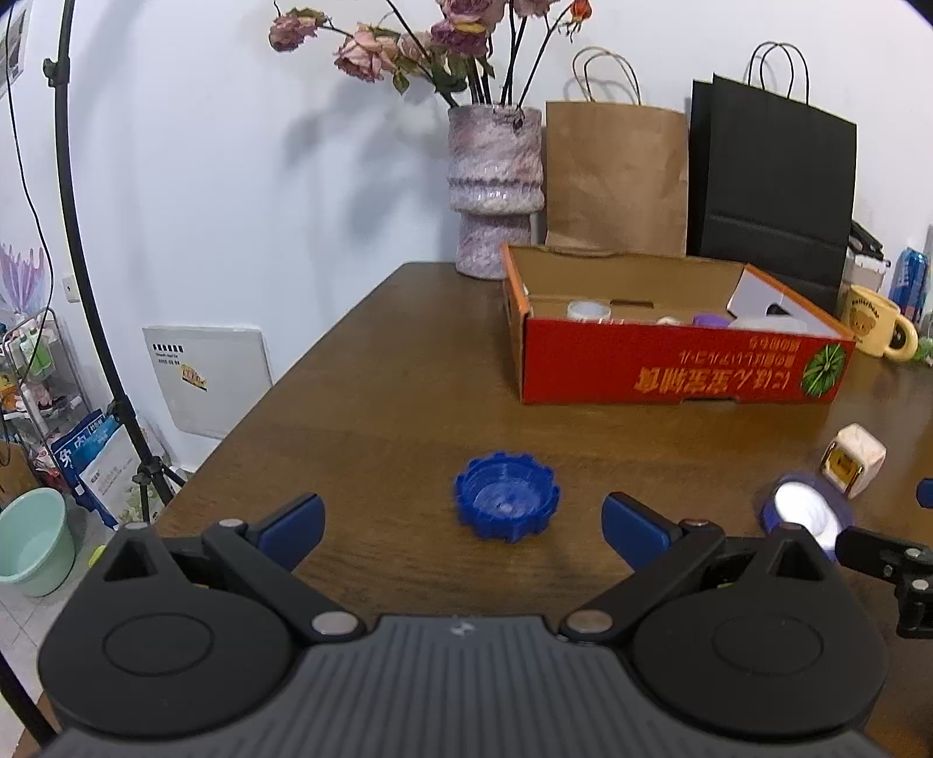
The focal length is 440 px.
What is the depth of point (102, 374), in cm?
106.0
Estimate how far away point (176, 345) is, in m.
0.907
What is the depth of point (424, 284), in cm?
57.1
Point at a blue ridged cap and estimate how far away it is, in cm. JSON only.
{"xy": [507, 495], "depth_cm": 22.6}
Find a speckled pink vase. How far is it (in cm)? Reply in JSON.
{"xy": [497, 175], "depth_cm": 49.3}
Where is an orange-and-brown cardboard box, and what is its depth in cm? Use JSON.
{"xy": [633, 359], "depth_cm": 29.6}
